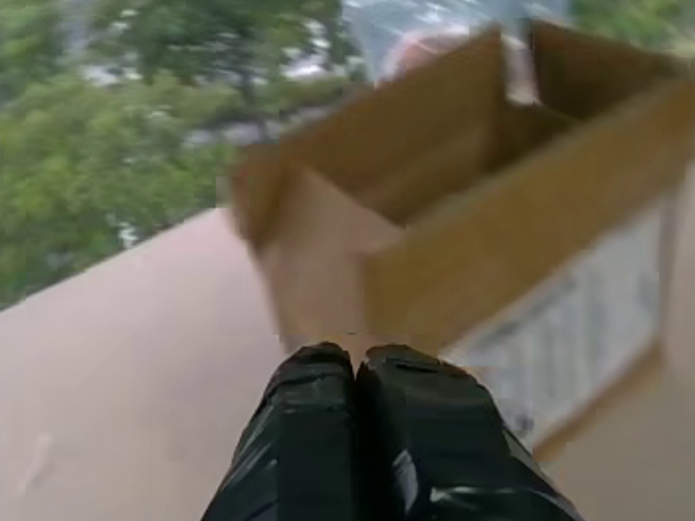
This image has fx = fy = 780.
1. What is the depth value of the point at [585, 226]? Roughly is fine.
I'd say 27 centimetres.
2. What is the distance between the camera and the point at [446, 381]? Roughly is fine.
It's about 8 centimetres away.
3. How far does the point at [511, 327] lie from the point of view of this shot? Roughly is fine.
The depth is 27 centimetres.
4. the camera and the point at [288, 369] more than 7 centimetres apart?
yes
